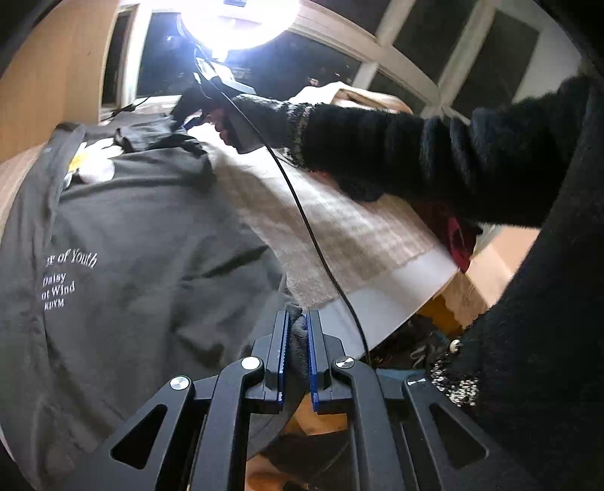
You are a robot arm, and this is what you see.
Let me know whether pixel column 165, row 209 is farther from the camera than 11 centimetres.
Yes
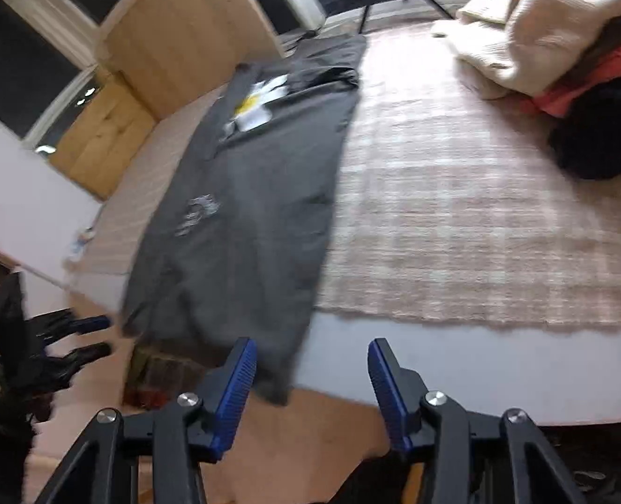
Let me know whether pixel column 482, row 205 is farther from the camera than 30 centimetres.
No
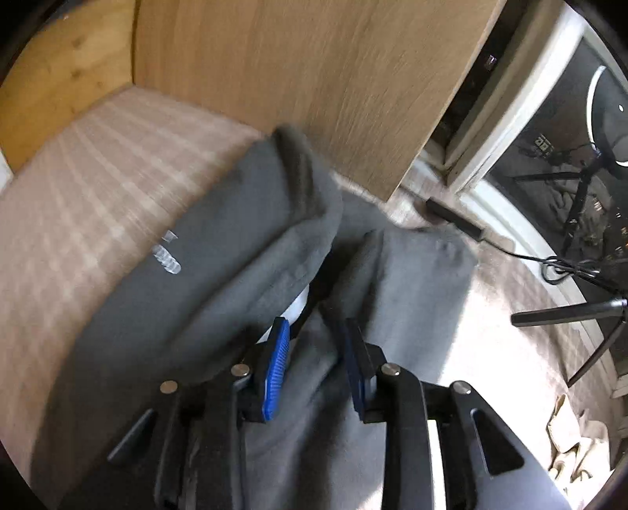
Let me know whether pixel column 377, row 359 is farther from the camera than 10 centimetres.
No
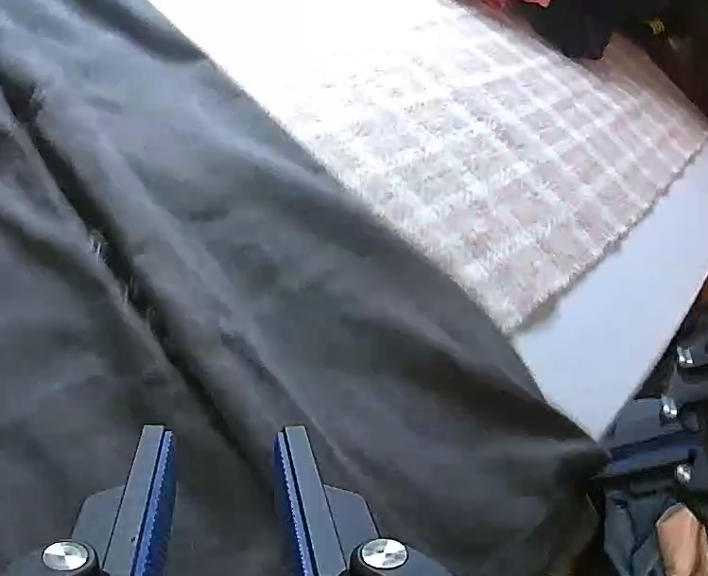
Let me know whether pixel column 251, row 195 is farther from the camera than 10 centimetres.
Yes
